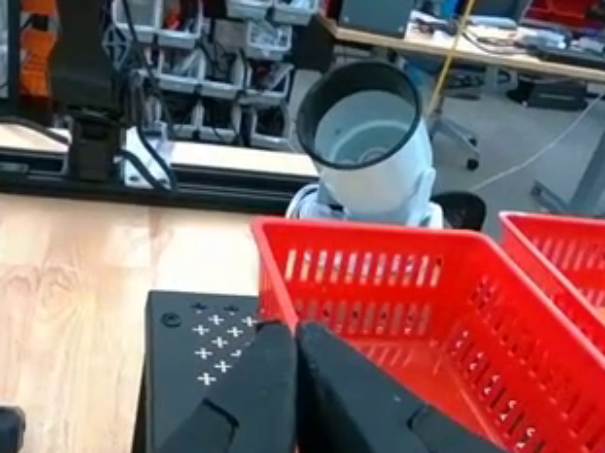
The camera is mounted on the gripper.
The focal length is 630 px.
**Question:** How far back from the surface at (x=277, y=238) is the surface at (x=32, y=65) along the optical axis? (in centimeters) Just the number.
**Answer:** 232

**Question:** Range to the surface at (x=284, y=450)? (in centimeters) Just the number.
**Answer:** 6

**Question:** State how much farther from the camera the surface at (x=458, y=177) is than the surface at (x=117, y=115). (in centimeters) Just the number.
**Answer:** 276

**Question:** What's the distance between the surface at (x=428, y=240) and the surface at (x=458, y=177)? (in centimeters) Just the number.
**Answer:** 319

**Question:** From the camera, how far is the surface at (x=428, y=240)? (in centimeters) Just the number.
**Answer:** 29

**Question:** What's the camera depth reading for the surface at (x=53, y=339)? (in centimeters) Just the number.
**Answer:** 45

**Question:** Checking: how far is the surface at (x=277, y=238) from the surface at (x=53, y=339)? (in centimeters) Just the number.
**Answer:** 26

